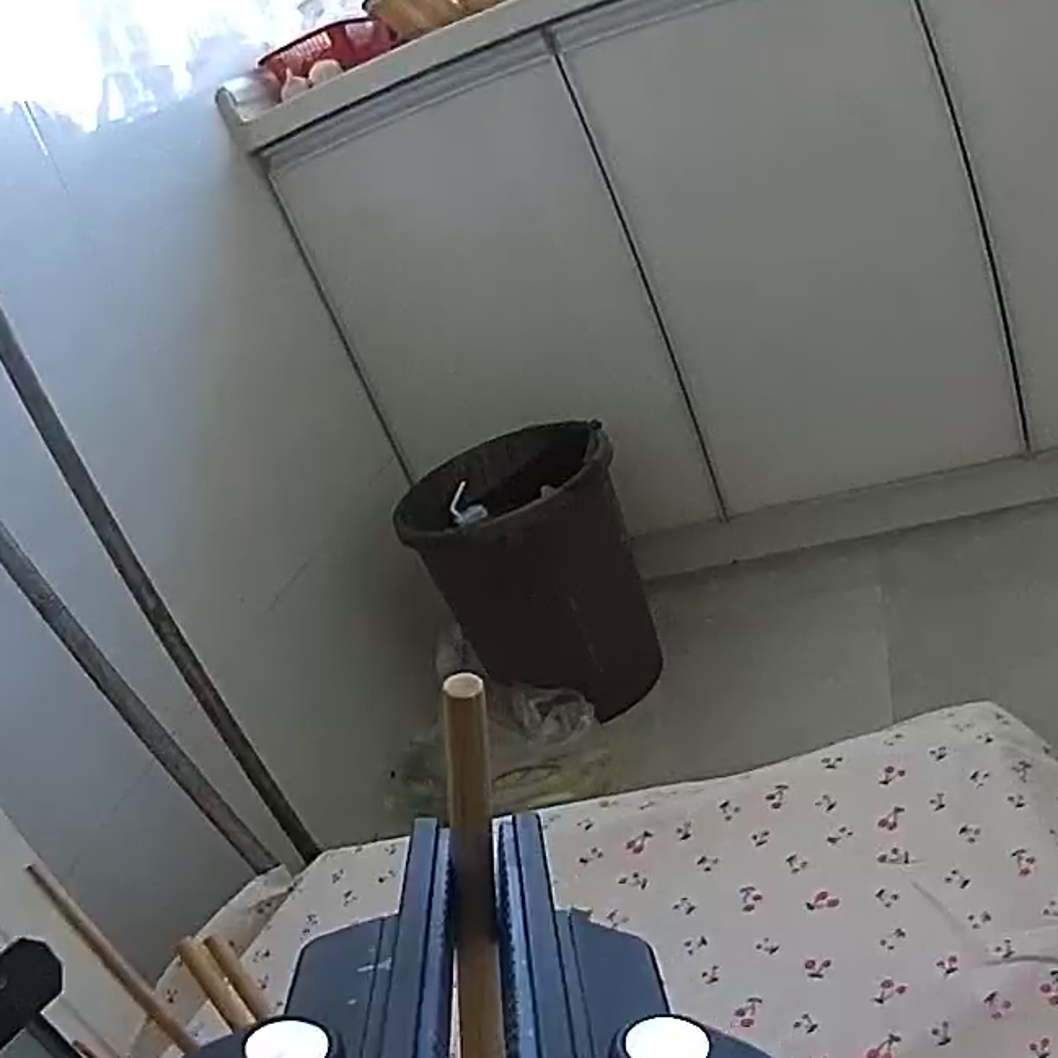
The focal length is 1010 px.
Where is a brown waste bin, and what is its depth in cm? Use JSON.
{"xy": [517, 532], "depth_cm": 102.4}
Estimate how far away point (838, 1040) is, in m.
0.41
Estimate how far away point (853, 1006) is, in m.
0.43
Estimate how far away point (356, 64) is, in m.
1.14
